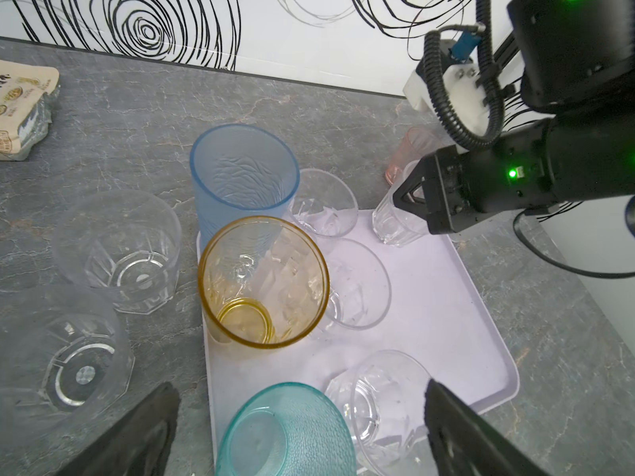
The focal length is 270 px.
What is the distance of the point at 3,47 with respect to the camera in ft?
1.111

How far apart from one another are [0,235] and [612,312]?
943mm

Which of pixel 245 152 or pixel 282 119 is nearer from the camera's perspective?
pixel 245 152

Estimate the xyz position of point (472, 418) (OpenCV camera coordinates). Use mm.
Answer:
(42, 46, 76)

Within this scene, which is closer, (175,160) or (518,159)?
(518,159)

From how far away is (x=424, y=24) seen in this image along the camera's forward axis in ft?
1.867

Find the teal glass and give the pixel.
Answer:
[285, 433]

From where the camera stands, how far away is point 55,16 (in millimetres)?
378

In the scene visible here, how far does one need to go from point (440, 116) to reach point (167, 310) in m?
0.288

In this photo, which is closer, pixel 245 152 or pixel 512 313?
pixel 245 152

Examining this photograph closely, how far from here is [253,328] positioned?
0.915ft

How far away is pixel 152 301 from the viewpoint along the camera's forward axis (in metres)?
0.261

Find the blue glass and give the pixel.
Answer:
(244, 173)

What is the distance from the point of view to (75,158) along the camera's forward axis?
11.88 inches

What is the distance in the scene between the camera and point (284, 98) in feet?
1.628

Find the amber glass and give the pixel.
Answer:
[262, 280]

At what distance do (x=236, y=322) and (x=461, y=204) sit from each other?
23.7cm

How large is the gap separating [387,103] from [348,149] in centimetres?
21.6

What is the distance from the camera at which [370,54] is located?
58.3cm

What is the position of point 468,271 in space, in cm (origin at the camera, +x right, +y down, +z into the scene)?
(24.2, 5.0, 44.7)
